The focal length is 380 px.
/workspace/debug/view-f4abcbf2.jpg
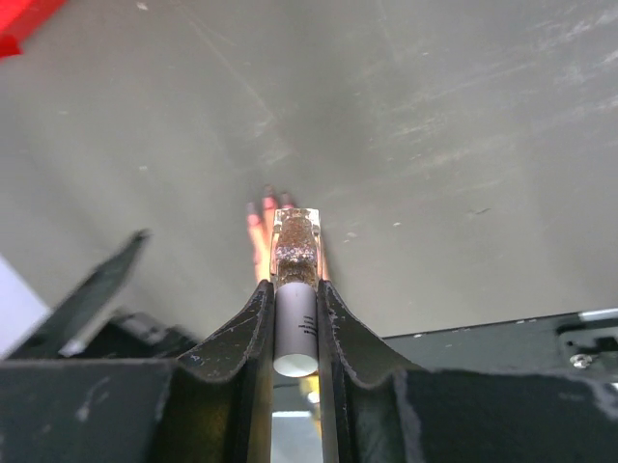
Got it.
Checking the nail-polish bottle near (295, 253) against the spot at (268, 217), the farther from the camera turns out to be the spot at (268, 217).
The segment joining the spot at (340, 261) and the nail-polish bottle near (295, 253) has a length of 0.252 metres.
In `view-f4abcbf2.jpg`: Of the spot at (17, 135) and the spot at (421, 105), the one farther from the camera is the spot at (17, 135).
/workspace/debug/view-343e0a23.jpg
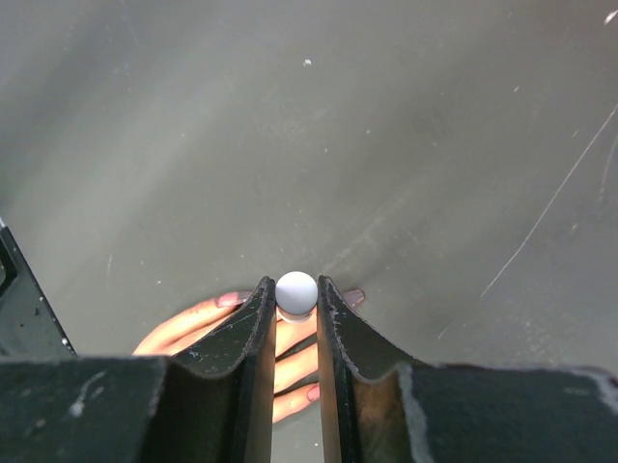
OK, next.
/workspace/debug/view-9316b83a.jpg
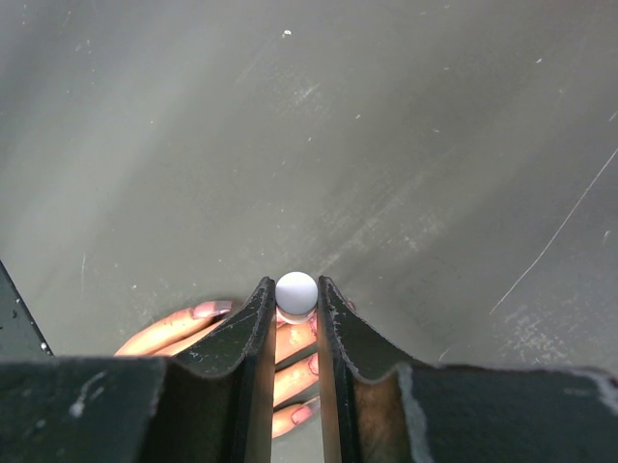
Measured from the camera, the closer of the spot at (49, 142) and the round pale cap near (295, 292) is the round pale cap near (295, 292).
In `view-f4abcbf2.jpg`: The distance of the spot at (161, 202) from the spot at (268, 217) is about 0.146 metres.
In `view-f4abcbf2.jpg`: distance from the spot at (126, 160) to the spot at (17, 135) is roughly 0.161 metres
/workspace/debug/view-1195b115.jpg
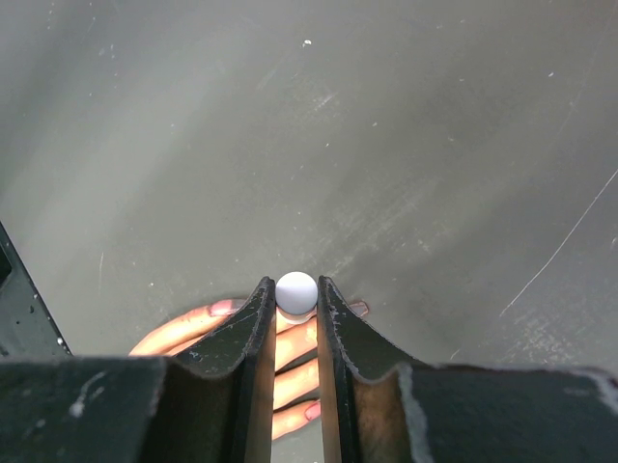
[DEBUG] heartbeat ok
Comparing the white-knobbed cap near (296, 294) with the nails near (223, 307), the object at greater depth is the nails.
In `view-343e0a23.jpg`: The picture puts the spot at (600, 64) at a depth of 0.185 metres.
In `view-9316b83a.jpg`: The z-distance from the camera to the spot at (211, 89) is 0.223 metres.
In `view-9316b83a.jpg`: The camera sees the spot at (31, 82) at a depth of 0.288 metres.
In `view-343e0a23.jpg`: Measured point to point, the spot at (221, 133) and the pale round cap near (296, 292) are 0.168 metres apart.
